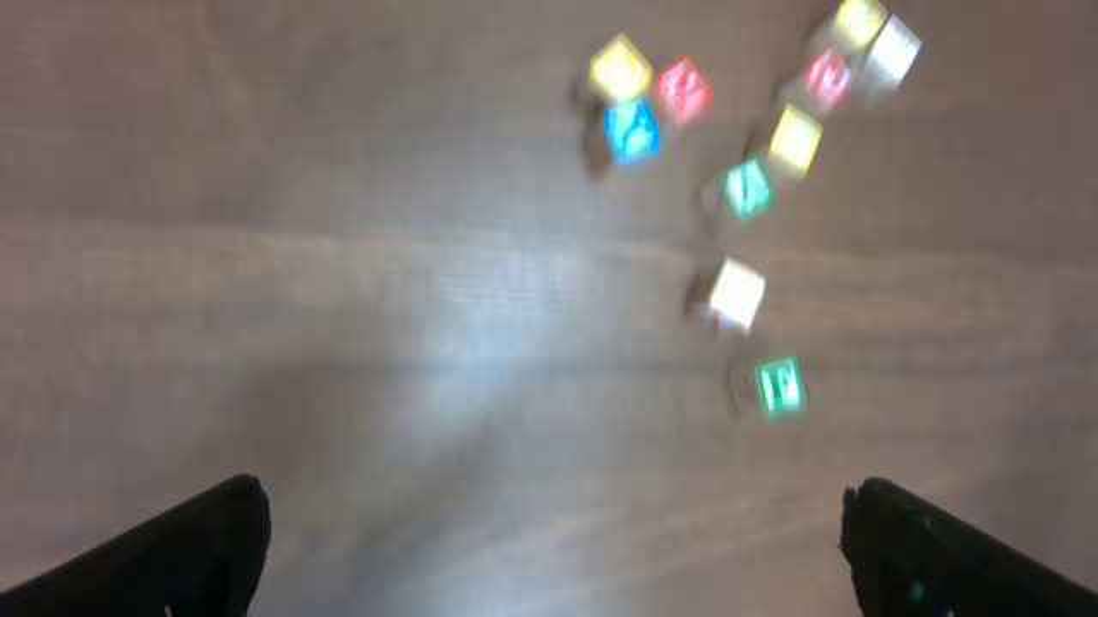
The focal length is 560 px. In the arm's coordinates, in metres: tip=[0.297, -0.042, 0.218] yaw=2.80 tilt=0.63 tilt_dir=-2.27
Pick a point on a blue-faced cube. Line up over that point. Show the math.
Blue-faced cube: at (635, 139)
Spot straight below the gripper: (447, 419)
Offset right in the picture ≈ 0.100 m
Offset up in the picture ≈ 0.162 m
Picture right, in the arm's axes = (cos(yaw), sin(yaw)) = (cos(2.80), sin(2.80)) = (-0.942, 0.335)
Picture up, in the arm's axes = (-sin(yaw), cos(yaw)) = (-0.335, -0.942)
Move = offset right × picture right + offset up × picture up = 0.100 × (-0.942, 0.335) + 0.162 × (-0.335, -0.942) = (-0.148, -0.119) m
New position = tip + move = (0.297, -0.042) + (-0.148, -0.119) = (0.149, -0.161) m
Distance to move = √((-0.148)² + (-0.119)²) = 0.190 m
Lined up already (within 0.02 m)? 0.190 ≥ 0.02, so no
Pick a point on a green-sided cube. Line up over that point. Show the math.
Green-sided cube: at (783, 395)
Spot straight below the gripper: (447, 419)
Offset right in the picture ≈ 0.196 m
Offset up in the picture ≈ 0.016 m
Picture right, in the arm's axes = (cos(yaw), sin(yaw)) = (cos(2.80), sin(2.80)) = (-0.942, 0.335)
Picture up, in the arm's axes = (-sin(yaw), cos(yaw)) = (-0.335, -0.942)
Move = offset right × picture right + offset up × picture up = 0.196 × (-0.942, 0.335) + 0.016 × (-0.335, -0.942) = (-0.190, 0.051) m
New position = tip + move = (0.297, -0.042) + (-0.190, 0.051) = (0.107, 0.009) m
Distance to move = √((-0.190)² + 0.051²) = 0.197 m
Lined up already (within 0.02 m)? 0.197 ≥ 0.02, so no
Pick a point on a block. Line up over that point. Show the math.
Block: at (620, 65)
Spot straight below the gripper: (447, 419)
Offset right in the picture ≈ 0.090 m
Offset up in the picture ≈ 0.206 m
Picture right, in the arm's axes = (cos(yaw), sin(yaw)) = (cos(2.80), sin(2.80)) = (-0.942, 0.335)
Picture up, in the arm's axes = (-sin(yaw), cos(yaw)) = (-0.335, -0.942)
Move = offset right × picture right + offset up × picture up = 0.090 × (-0.942, 0.335) + 0.206 × (-0.335, -0.942) = (-0.154, -0.164) m
New position = tip + move = (0.297, -0.042) + (-0.154, -0.164) = (0.143, -0.206) m
Distance to move = √((-0.154)² + (-0.164)²) = 0.225 m
Lined up already (within 0.02 m)? 0.225 ≥ 0.02, so no
